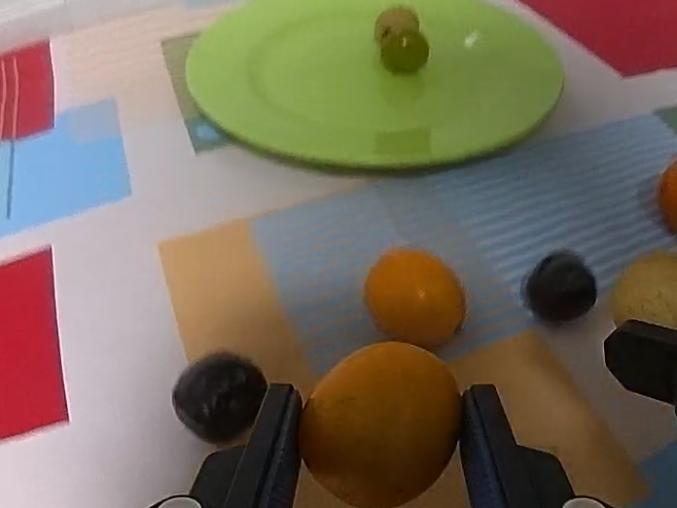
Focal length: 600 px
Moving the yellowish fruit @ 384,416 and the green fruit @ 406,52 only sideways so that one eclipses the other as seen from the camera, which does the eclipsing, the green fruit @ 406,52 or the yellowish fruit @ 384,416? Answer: the yellowish fruit
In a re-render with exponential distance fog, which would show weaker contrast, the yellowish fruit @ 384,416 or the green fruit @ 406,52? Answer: the green fruit
